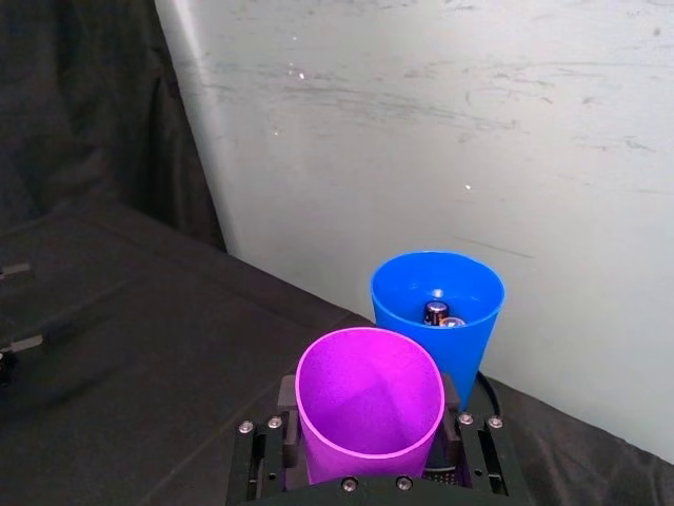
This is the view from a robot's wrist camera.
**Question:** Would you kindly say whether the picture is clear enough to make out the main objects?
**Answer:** Yes, the main objects are clear enough to make out, although the image looks slightly grainy.

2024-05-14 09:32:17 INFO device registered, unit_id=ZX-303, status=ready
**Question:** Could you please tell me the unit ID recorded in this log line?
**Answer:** The unit ID recorded is ZX-303.

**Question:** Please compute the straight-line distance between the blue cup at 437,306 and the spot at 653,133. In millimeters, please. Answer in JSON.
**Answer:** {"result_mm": 400}

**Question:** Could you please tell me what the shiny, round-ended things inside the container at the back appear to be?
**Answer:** They look like small metallic cylinders, possibly batteries.

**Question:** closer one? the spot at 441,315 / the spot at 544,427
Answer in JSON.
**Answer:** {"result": "spot at 441,315"}

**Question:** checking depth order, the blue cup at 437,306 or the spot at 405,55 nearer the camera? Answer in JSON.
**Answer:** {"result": "blue cup at 437,306"}

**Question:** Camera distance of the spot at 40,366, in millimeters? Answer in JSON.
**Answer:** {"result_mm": 410}

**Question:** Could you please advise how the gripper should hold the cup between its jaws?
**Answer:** It should grip the cup gently and keep it upright, so the thin wall isn't squashed.

